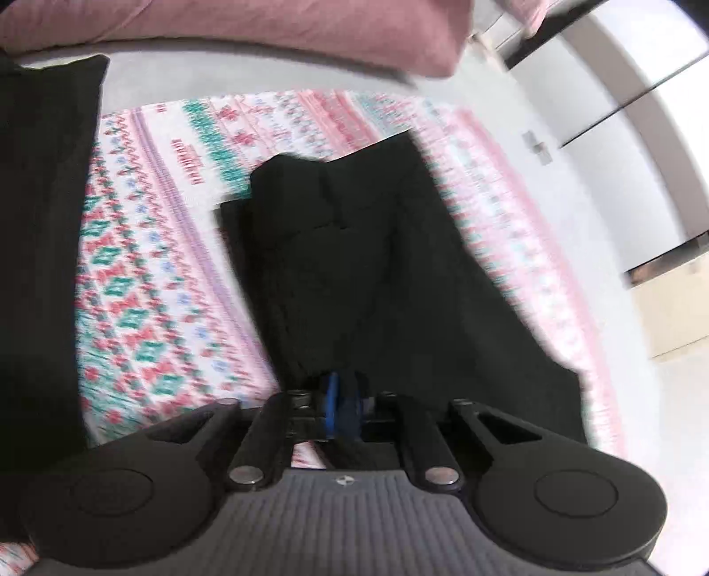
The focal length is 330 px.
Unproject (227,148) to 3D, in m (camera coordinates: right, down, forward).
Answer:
(-0.076, -0.100, 0.190)

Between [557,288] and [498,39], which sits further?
[498,39]

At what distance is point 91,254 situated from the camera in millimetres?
127

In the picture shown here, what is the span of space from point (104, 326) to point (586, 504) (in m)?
0.176

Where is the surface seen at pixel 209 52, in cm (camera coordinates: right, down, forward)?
(-11.8, -21.7, 21.0)

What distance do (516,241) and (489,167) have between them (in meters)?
0.121

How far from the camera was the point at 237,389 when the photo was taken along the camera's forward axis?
145mm

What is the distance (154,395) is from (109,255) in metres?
0.072

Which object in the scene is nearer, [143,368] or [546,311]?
[143,368]

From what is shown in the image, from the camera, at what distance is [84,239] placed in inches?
4.97

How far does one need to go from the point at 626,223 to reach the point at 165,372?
213.0 centimetres

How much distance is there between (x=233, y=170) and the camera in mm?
187

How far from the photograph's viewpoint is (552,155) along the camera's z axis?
0.754 meters

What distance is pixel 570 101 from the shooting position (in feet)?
4.238

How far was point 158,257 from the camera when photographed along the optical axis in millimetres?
146

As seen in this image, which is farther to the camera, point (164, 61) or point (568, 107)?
point (568, 107)

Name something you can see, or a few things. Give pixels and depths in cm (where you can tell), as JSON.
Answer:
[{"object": "patterned cloth", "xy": [150, 275], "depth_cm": 14.1}, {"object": "pink pillow", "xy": [265, 26], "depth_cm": 20.3}, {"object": "pants", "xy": [377, 275]}]

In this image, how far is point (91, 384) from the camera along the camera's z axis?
110 mm
